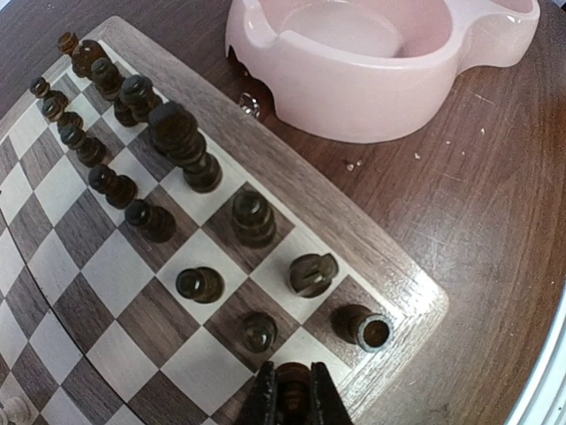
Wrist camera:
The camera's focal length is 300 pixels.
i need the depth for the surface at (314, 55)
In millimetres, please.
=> 122 mm
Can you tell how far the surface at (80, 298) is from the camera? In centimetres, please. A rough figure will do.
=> 12 cm
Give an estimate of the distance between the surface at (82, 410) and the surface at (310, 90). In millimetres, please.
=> 200 mm
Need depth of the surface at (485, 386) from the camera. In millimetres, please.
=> 137 mm
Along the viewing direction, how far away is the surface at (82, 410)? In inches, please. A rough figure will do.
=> 4 in
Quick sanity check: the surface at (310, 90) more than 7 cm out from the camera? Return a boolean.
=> true
